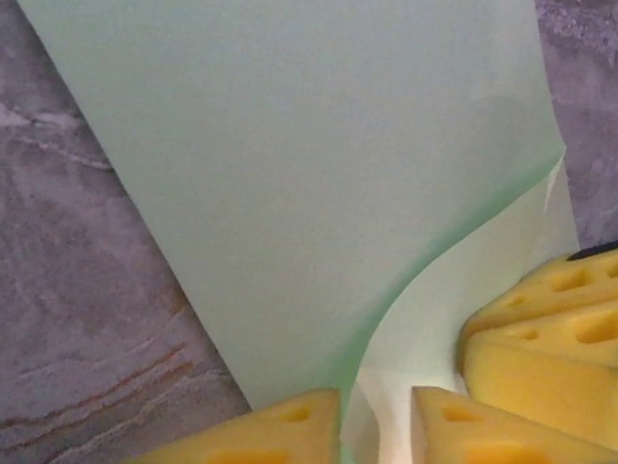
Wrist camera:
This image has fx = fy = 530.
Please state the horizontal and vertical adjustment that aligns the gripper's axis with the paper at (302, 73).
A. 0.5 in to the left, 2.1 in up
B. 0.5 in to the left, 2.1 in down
A.
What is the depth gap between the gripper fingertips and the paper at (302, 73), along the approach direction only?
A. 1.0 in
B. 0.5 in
A.
